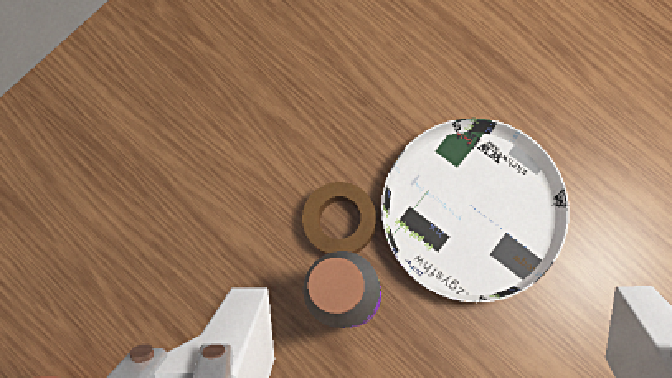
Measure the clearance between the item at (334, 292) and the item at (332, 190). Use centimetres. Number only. 0.6
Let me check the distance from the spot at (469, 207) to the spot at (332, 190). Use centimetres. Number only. 10.4
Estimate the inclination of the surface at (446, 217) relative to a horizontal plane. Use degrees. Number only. 0
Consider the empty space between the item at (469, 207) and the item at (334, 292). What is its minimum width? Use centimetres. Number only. 2.0
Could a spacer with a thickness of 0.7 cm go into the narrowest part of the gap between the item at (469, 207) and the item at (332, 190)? No.
